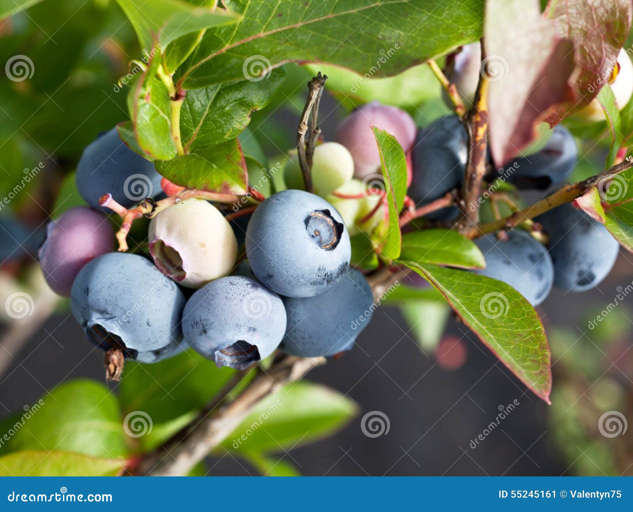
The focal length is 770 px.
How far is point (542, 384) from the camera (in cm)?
10.3
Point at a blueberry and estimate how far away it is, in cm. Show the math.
Location: (128, 306)
Endpoints: (80, 271), (183, 347)
Size in the image = √((183 − 80)² + (347 − 271)²) = 128 px
Real size ≈ 1.8 cm
Distance from the camera = focal length × real size / size in the image = 770 × 1.8 / 128 = 10.8 cm
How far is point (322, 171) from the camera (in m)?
0.118
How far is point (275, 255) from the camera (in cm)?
10.4
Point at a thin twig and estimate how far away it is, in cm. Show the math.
Location: (474, 155)
Endpoints: (465, 230), (482, 41)
Size in the image = √((482 − 465)² + (230 − 41)²) = 190 px
Real size ≈ 2.8 cm
Distance from the camera = focal length × real size / size in the image = 770 × 2.8 / 190 = 11.3 cm
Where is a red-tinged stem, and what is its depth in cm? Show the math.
Location: (158, 207)
Endpoints: (101, 205), (259, 200)
Size in the image = √((259 − 101)² + (205 − 200)²) = 158 px
Real size ≈ 2.1 cm
Distance from the camera = focal length × real size / size in the image = 770 × 2.1 / 158 = 10.2 cm
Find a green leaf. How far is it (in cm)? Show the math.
Location: (499, 322)
Endpoints: (433, 265), (550, 390)
Size in the image = √((550 − 433)² + (390 − 265)²) = 171 px
Real size ≈ 2.3 cm
Distance from the camera = focal length × real size / size in the image = 770 × 2.3 / 171 = 10.4 cm
